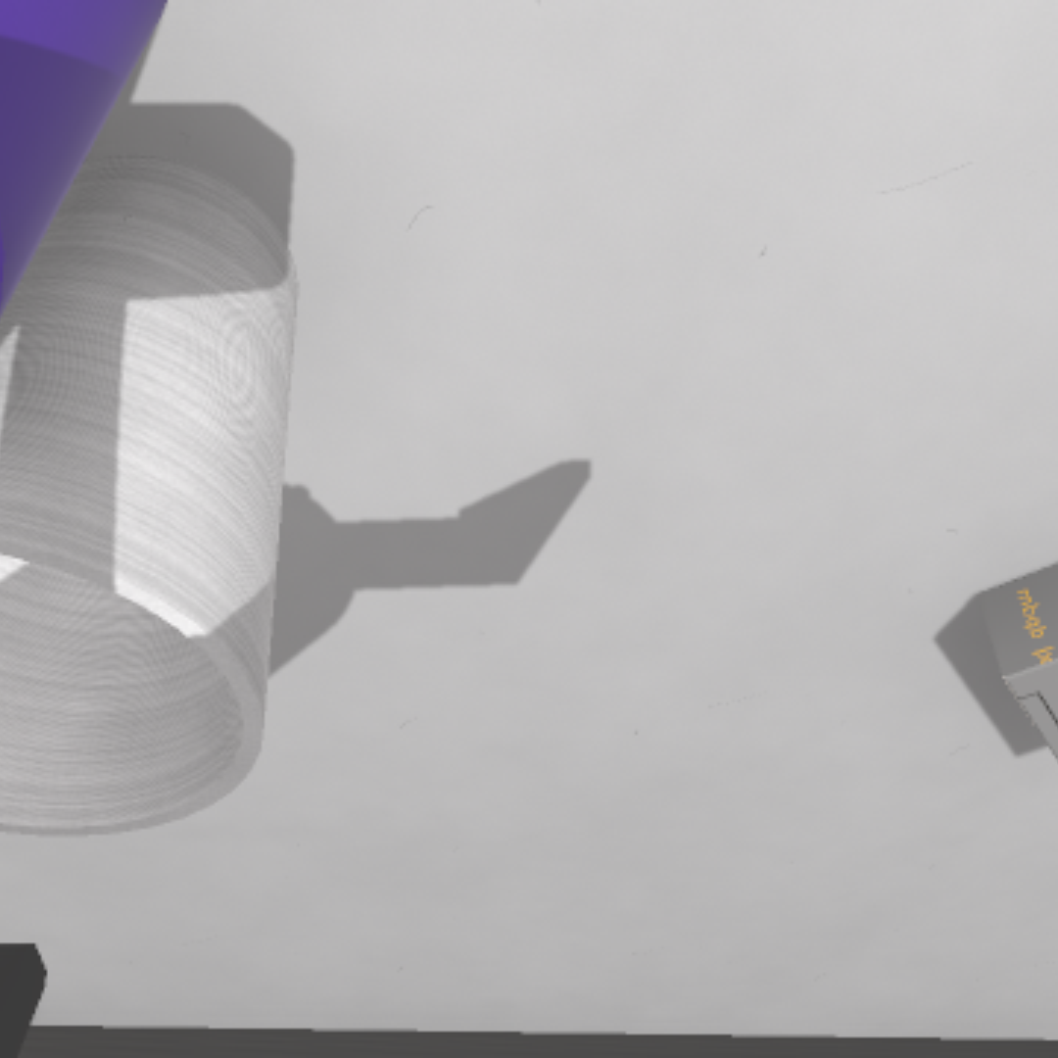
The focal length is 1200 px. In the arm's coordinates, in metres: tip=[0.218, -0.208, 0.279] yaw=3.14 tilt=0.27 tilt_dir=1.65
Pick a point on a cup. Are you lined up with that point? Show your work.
Cup: at (74, 474)
Spot straight below the gripper: (605, 9)
Error right in the picture ≈ -0.078 m
Error up in the picture ≈ -0.020 m
Picture right, in the arm's axes = (cos(yaw), sin(yaw)) = (cos(3.14), sin(3.14)) = (-1.000, 0.002)
Picture up, in the arm's axes = (-sin(yaw), cos(yaw)) = (-0.002, -1.000)
Move = error right × picture right + error up × picture up = -0.078 × (-1.000, 0.002) + (-0.020) × (-0.002, -1.000) = (0.078, 0.020) m
Goal = tip + move = (0.218, -0.208) + (0.078, 0.020) = (0.296, -0.188) m
Distance to move = √(0.078² + 0.020²) = 0.081 m
Lined up (within 0.02 m)? 0.081 ≥ 0.02, so no
